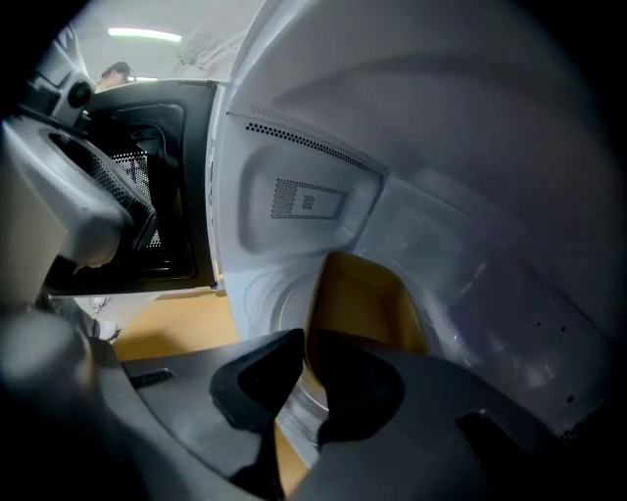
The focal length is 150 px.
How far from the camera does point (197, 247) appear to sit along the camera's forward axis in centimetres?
14.5

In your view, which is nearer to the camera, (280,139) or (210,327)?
(280,139)

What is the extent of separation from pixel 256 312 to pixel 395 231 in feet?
0.840

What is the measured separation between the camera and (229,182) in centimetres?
11.5

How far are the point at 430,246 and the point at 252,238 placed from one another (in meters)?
0.270

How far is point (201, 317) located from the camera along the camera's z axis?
161mm

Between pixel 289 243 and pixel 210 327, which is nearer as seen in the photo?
pixel 210 327

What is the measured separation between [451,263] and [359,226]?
0.576 feet

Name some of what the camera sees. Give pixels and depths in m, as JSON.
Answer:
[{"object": "yellow container", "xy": [366, 297], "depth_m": 0.171}]

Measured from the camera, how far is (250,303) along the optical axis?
0.510 ft

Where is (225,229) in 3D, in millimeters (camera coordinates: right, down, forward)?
(-92, -27, 142)

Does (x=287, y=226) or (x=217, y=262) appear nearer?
(x=217, y=262)

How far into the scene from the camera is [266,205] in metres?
0.177

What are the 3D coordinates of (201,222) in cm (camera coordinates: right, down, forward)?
(-11.8, -3.5, 13.2)

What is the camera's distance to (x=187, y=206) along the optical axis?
116 millimetres

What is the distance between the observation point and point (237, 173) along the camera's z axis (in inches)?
4.52

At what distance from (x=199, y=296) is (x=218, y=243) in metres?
0.101

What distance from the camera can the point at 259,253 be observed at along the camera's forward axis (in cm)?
19.1
